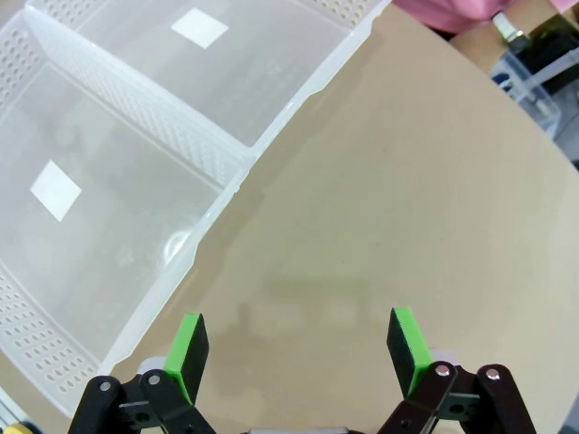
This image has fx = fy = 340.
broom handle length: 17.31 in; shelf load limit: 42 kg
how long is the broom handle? the broom handle is 17.31 in long.
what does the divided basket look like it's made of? translucent white plastic
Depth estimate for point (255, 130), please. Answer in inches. ~11.3 in
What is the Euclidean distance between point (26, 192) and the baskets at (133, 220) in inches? ~4.7 in
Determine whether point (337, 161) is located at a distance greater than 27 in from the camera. no
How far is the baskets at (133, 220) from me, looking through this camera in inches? ~10.3 in
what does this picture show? a black and green gripper over a tan table, next to a divided see-through plastic basket.
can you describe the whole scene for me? a translucent white plastic basket with a divider sits on a tan tabletop, with a white square in each of the two sections you can see. two black gripper fingers with green edges reach in from the bottom. there's some pink material and other clutter in the top right corner.
